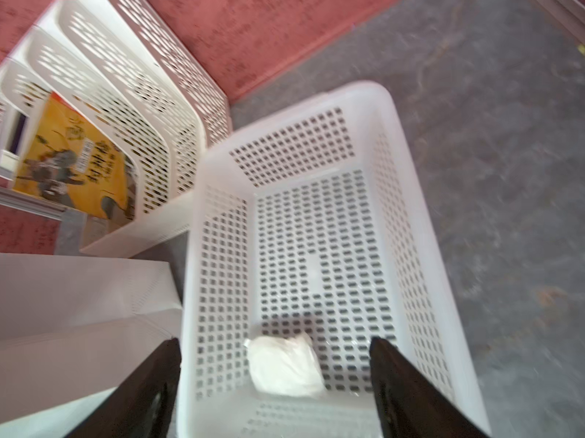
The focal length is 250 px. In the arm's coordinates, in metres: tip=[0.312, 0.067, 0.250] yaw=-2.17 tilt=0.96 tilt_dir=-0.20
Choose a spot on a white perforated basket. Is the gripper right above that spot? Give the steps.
White perforated basket: pixel (313, 250)
Spot straight below the gripper: (370, 334)
Offset right in the picture ≈ -0.061 m
Offset up in the picture ≈ 0.100 m
Picture right, in the arm's axes = (cos(yaw), sin(yaw)) = (cos(-2.17), sin(-2.17)) = (-0.564, -0.826)
Picture up, in the arm's axes = (-sin(yaw), cos(yaw)) = (0.826, -0.564)
Move = offset right × picture right + offset up × picture up = -0.061 × (-0.564, -0.826) + 0.100 × (0.826, -0.564) = (0.117, -0.006) m
New position = tip + move = (0.312, 0.067) + (0.117, -0.006) = (0.429, 0.061) m
Distance to move = √(0.117² + (-0.006)²) = 0.117 m
Lined up (within 0.02 m)? 0.117 ≥ 0.02, so no
